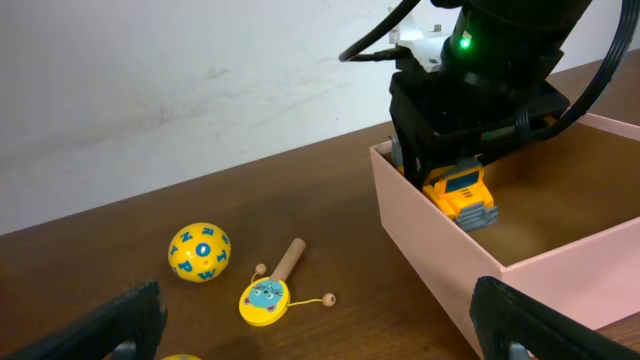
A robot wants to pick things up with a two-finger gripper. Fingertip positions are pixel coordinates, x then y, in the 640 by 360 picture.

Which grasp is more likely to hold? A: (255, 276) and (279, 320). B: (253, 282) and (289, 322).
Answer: B

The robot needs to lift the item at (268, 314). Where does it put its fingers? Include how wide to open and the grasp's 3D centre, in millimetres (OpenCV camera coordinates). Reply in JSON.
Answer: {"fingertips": [[230, 306], [303, 279]], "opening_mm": 76, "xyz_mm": [-54, 112, 326]}

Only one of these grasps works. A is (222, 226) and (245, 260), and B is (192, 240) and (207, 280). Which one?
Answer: B

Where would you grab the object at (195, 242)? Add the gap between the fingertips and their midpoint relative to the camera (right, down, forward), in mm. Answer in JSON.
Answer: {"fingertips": [[163, 264], [239, 245]], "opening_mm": 86, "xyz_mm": [-129, 80, 348]}

